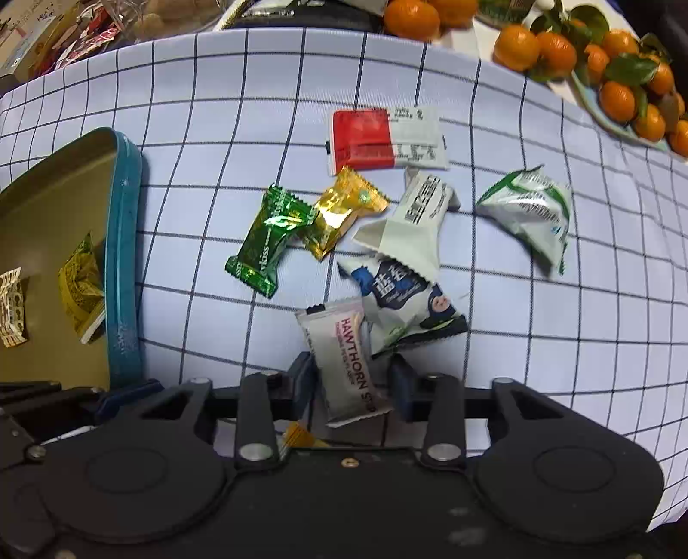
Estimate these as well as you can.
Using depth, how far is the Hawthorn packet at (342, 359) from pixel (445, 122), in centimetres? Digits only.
17.0

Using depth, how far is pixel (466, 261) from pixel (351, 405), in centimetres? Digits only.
10.4

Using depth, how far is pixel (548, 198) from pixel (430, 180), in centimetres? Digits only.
7.0

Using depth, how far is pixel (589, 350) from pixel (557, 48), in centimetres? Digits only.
24.7

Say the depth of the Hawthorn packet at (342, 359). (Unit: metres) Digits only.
0.157

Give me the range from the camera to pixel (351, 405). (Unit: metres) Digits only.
0.154

